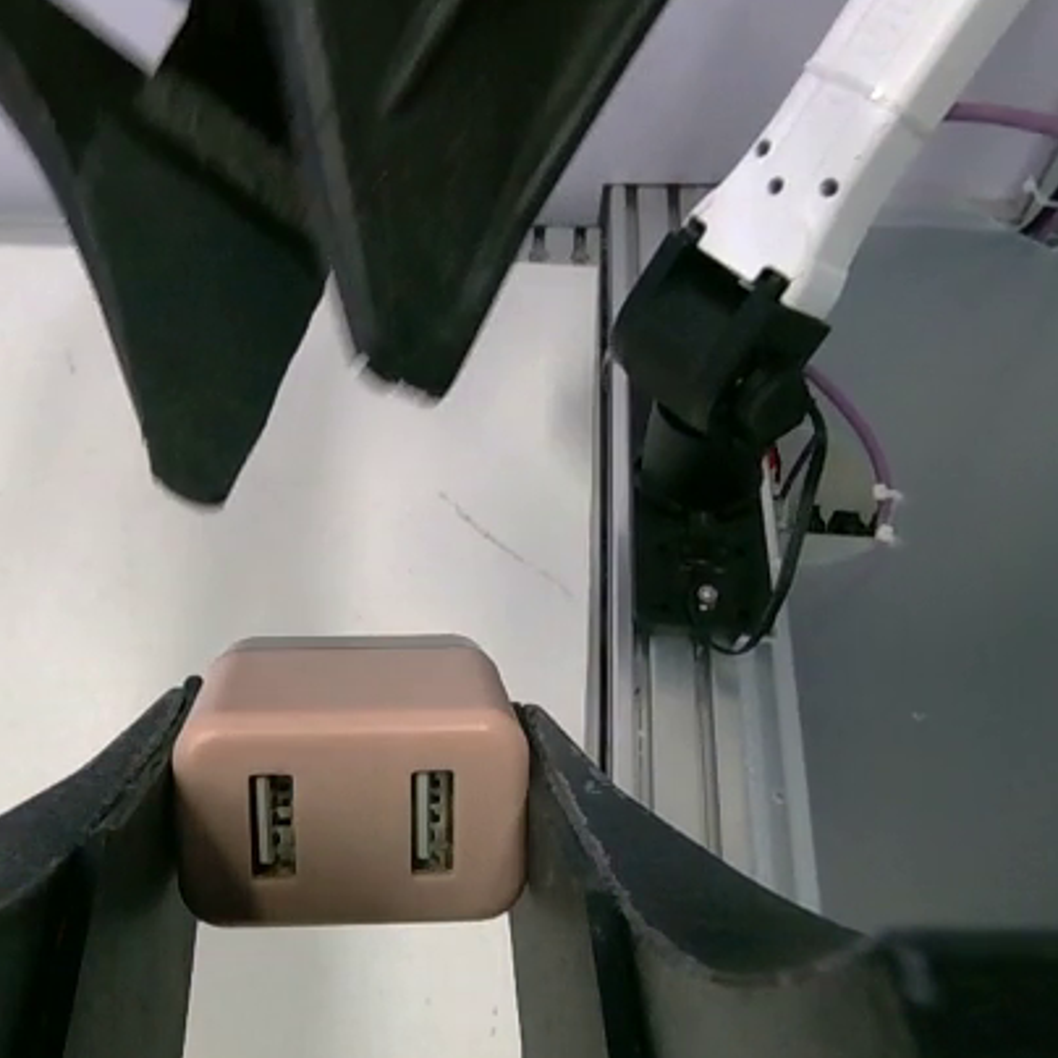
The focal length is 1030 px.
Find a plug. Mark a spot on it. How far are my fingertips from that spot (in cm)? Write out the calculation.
Where the fingertips would meet: at (369, 723), depth ~ 14.9 cm
Plug: at (352, 771), depth ~ 11.4 cm
Ahead = object depth - fingertip depth = 11.4 - 14.9 = -3.5 cm
Right of the fingertips ~ -0.1 cm
Down from the fingertips ~ 0.1 cm
Total distance = sqrt(ahead**2 + right**2 + down**2) = sqrt((-3.5)**2 + (-0.1)**2 + 0.1**2) = 3.5 cm
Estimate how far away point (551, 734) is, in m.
0.127
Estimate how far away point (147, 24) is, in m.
0.673
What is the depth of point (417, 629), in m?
0.530
